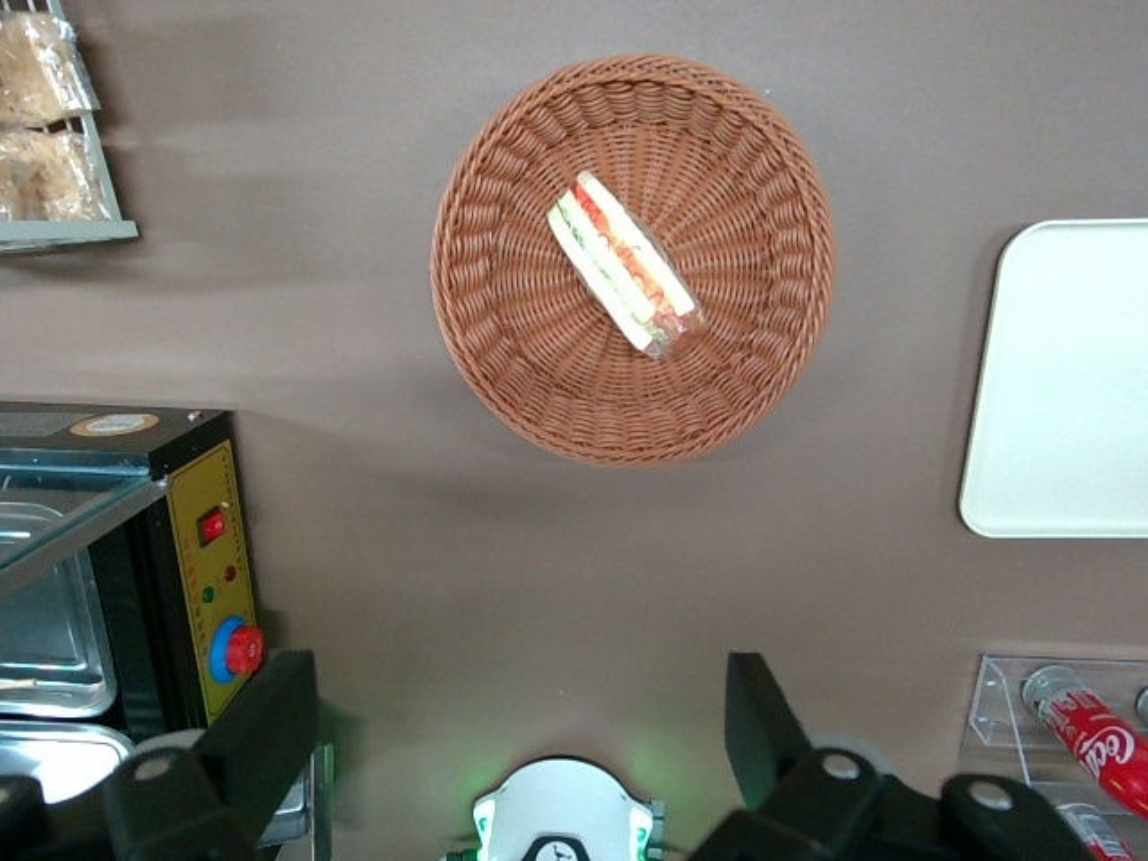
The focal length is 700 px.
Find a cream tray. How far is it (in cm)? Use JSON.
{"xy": [1068, 377], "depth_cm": 56.8}
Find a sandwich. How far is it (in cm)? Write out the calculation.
Pixel: (623, 264)
Opposite edges: (589, 288), (652, 242)
Size in pixels = √((652 − 589)² + (288 − 242)²) = 78 px
Actual size ≈ 5.3 cm
Depth = focal length × actual size / size in pixels = 700 × 5.3 / 78 = 47.6 cm
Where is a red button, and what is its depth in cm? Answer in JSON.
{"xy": [212, 524], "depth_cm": 58.1}
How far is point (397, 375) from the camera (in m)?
0.60
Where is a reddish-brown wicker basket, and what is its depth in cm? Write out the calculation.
Pixel: (487, 343)
Opposite edges: (633, 56), (633, 463)
Size in pixels = 463 − 56 = 407 px
Actual size ≈ 29.1 cm
Depth = focal length × actual size / size in pixels = 700 × 29.1 / 407 = 50.0 cm
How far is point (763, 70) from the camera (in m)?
0.51
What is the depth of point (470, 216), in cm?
51.7
